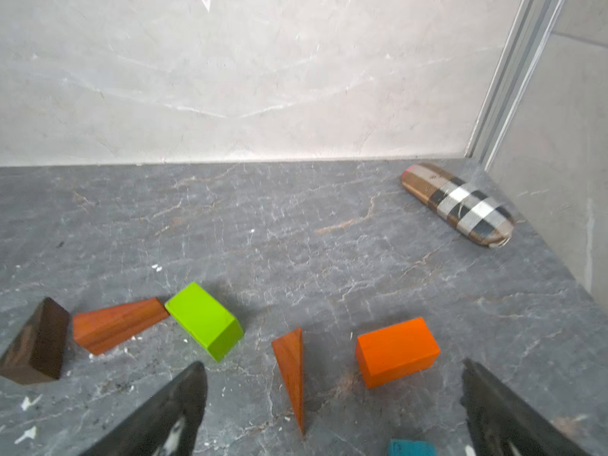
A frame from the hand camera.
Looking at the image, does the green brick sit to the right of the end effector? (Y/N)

N

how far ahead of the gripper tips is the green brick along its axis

10.0 centimeters

